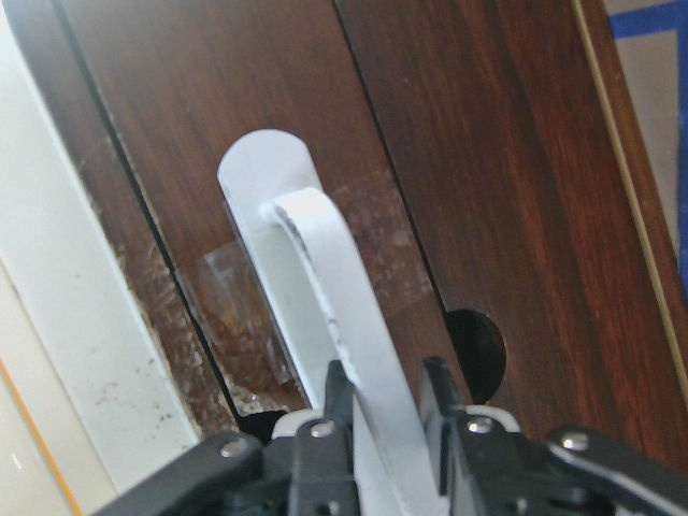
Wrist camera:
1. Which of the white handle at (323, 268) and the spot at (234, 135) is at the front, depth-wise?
the white handle at (323, 268)
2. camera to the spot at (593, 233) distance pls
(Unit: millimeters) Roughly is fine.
Close to 202 mm.
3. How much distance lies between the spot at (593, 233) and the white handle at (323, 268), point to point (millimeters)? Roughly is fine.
Just about 127 mm.
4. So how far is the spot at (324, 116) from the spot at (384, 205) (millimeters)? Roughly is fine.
My estimate is 35 mm.
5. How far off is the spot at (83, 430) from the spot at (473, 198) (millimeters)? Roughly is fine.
Looks like 147 mm.
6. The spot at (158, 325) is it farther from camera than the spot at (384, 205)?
No
